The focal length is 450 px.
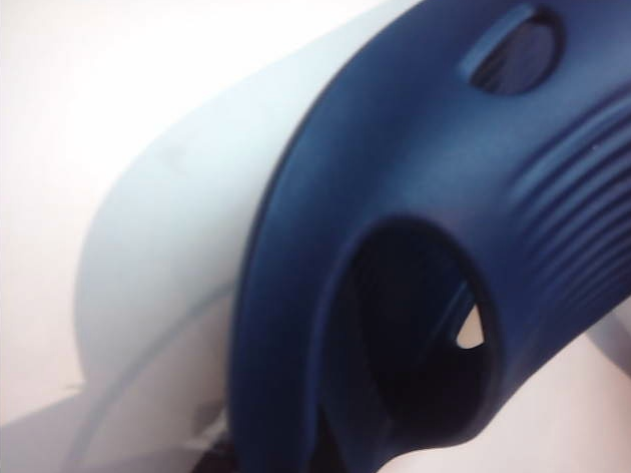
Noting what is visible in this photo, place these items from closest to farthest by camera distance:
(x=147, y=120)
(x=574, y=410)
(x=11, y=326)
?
1. (x=11, y=326)
2. (x=147, y=120)
3. (x=574, y=410)

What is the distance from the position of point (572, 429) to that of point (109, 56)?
255 millimetres

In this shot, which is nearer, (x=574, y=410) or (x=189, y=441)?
(x=189, y=441)

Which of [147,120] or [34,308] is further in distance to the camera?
[147,120]

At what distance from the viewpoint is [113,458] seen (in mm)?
133

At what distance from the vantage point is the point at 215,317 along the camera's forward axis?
0.506 feet

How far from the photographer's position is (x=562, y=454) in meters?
0.212

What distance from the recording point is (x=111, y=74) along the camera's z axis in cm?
15.6

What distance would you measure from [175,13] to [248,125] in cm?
4.9

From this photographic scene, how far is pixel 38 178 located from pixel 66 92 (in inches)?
1.19

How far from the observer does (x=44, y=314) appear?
0.133m

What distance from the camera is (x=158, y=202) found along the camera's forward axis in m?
0.154

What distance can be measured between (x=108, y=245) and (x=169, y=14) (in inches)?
3.51

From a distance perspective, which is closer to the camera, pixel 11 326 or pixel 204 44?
pixel 11 326

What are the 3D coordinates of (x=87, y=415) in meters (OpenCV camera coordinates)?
(-0.065, 0.051, 0.132)

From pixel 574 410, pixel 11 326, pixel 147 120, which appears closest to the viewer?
pixel 11 326

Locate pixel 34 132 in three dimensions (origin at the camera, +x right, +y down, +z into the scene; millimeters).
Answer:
(-86, -32, 141)

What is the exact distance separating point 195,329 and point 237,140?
0.231 feet

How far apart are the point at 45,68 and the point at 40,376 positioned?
0.095 meters

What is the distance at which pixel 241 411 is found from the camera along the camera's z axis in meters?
0.088

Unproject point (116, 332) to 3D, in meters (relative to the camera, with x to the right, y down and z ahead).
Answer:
(-0.060, 0.029, 0.140)

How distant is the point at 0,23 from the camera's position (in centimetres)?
14.3

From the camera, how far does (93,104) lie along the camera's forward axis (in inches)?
5.94
